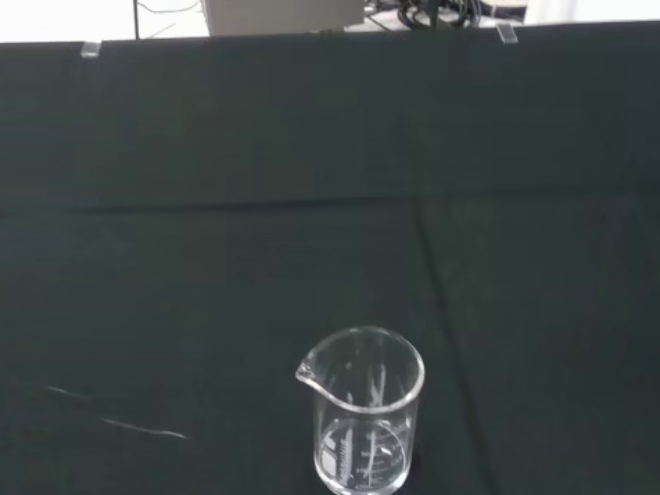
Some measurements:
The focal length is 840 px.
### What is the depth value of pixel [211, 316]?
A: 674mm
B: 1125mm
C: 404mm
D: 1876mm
A

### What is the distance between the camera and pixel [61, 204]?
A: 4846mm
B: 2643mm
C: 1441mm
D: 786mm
D

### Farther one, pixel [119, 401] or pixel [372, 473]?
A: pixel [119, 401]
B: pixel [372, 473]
A

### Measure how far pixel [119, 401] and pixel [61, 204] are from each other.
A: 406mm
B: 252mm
B

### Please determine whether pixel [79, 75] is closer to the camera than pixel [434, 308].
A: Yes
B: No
B

